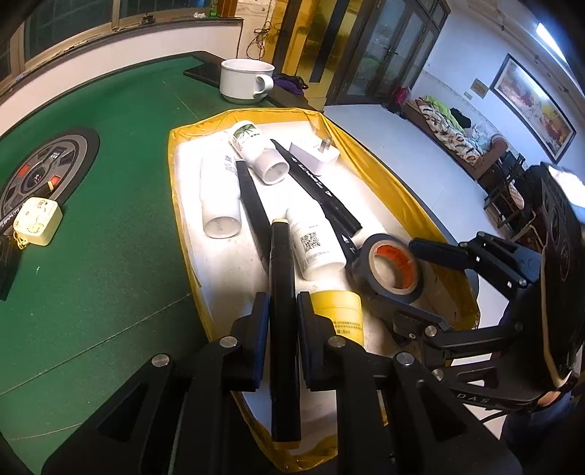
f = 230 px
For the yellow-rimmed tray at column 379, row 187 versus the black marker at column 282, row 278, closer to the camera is the black marker.
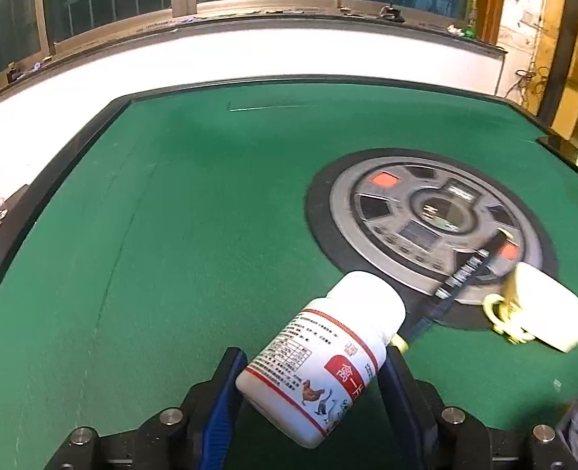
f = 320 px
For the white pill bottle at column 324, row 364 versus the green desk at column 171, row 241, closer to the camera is the white pill bottle.
